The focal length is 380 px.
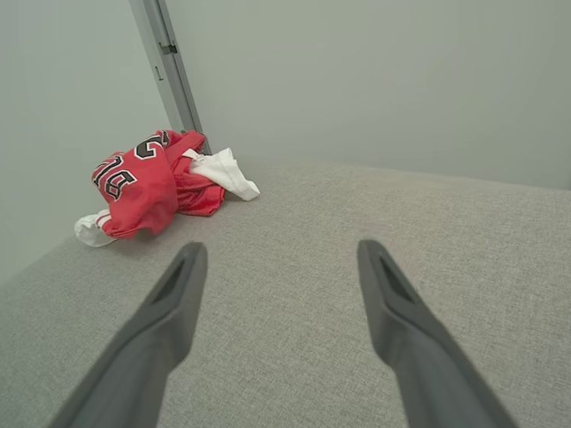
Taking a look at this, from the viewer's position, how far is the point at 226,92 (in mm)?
1049

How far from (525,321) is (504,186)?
0.705ft

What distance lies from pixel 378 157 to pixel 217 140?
1.681 feet

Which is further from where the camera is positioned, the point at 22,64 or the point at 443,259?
the point at 22,64

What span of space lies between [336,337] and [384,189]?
0.228m

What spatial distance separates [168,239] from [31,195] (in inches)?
20.77

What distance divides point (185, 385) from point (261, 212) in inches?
8.81

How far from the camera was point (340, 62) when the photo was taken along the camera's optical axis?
2.739 feet

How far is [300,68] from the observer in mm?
892

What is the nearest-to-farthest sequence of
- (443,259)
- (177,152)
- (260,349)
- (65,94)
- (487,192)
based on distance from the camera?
1. (260,349)
2. (443,259)
3. (487,192)
4. (177,152)
5. (65,94)

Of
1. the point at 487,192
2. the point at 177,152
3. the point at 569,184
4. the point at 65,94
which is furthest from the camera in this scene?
the point at 65,94

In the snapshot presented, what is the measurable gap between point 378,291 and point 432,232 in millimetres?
302

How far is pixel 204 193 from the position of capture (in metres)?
0.472

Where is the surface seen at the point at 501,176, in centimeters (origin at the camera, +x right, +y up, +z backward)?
(43.1, 7.5, -77.8)

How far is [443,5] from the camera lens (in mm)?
681

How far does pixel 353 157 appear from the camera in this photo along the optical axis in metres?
0.942

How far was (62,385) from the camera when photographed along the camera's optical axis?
303mm

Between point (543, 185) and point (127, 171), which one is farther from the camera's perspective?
point (543, 185)

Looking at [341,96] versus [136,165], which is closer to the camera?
[136,165]

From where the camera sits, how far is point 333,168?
0.549 meters

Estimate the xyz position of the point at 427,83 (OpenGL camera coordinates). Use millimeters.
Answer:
(278, 257, -762)

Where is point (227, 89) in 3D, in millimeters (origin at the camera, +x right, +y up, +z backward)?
(-158, 341, -1043)

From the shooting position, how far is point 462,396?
0.066m
